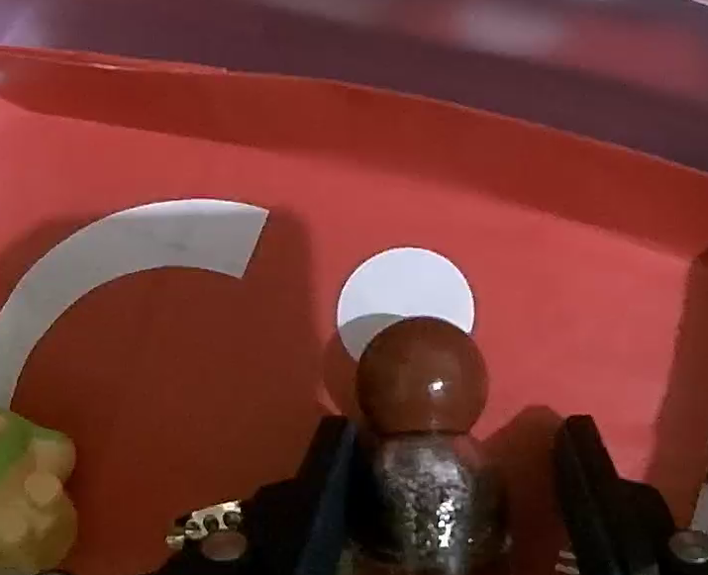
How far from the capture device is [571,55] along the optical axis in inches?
4.28

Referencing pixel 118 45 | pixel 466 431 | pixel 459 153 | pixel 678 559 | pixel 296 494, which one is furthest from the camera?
pixel 118 45

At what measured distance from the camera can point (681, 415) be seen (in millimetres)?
118

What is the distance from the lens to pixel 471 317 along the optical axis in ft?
0.450

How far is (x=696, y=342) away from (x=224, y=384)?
0.367 feet

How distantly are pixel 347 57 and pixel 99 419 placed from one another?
0.108 metres

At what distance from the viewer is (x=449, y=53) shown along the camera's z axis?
12.2 cm

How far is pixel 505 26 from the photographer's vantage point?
0.109 metres

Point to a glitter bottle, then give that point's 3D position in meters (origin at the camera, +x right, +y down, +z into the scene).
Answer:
(431, 499), at (0.013, 0.037, 0.102)

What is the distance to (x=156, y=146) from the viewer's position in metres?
0.172

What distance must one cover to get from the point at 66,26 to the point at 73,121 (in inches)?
1.29

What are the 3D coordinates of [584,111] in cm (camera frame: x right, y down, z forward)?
(4.9, -3.8, 11.9)

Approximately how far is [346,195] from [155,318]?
0.059m

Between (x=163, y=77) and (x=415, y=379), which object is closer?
(x=415, y=379)

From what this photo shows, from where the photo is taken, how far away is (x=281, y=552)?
3.24 inches

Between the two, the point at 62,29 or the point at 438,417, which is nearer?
the point at 438,417

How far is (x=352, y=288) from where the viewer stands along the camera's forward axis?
146 millimetres

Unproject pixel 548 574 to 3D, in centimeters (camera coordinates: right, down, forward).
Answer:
(3.9, 6.2, 11.4)
